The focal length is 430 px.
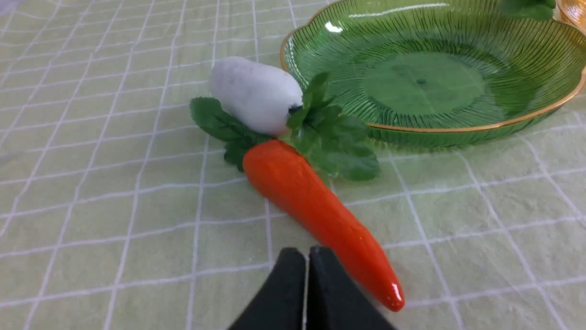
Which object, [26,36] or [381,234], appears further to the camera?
[26,36]

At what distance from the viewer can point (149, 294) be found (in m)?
0.25

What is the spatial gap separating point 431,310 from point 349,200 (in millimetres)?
89

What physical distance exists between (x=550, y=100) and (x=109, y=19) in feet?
1.71

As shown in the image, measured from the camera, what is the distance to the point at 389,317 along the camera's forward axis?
0.22 meters

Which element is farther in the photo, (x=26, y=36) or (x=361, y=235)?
(x=26, y=36)

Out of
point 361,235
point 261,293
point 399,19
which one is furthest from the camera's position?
point 399,19

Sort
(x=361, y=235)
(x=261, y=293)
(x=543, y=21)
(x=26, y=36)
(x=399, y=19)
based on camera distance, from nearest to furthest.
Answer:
(x=261, y=293)
(x=361, y=235)
(x=543, y=21)
(x=399, y=19)
(x=26, y=36)

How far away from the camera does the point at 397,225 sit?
10.58 inches

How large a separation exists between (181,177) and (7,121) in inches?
8.28

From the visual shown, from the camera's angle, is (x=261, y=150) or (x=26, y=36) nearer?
(x=261, y=150)

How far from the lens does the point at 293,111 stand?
296mm

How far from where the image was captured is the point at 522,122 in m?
0.28

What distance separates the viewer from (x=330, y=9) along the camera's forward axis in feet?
1.42

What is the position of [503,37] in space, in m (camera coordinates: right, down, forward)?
(0.194, -0.117, 0.400)

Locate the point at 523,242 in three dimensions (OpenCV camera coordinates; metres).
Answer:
(0.134, 0.045, 0.250)

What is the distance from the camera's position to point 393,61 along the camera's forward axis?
0.42m

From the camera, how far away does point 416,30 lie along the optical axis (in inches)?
17.34

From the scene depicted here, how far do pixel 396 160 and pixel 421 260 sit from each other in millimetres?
87

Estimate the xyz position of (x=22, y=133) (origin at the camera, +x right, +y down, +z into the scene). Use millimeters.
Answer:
(-245, -29, 397)

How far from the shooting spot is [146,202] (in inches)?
12.21

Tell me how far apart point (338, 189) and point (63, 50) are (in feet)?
1.32

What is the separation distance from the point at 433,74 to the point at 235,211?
22.9 centimetres
